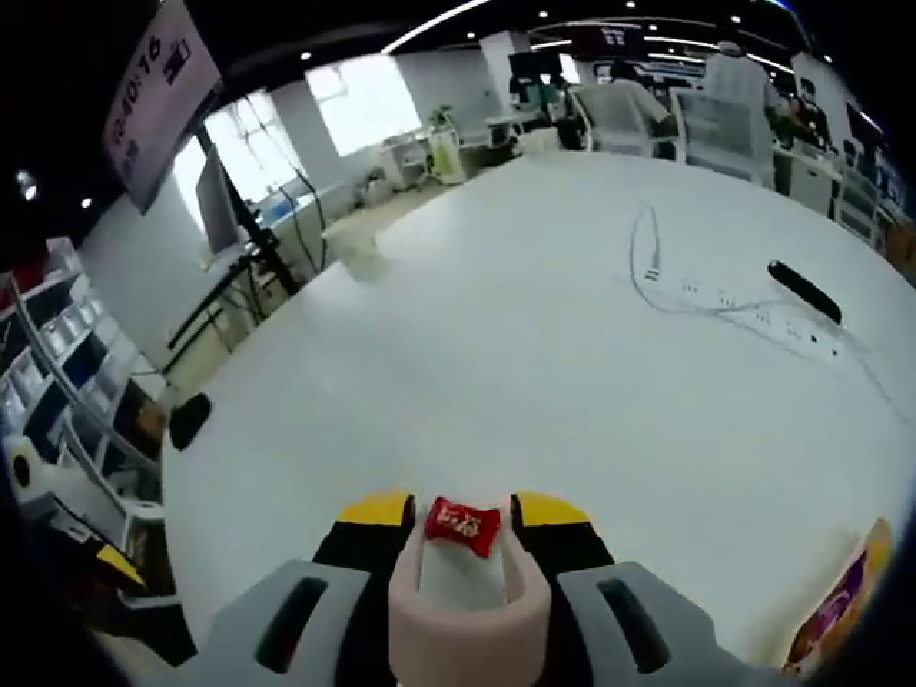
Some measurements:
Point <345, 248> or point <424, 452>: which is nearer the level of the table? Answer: point <424, 452>
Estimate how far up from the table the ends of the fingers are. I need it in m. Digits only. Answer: 0.048
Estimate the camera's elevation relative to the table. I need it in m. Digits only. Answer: 0.177
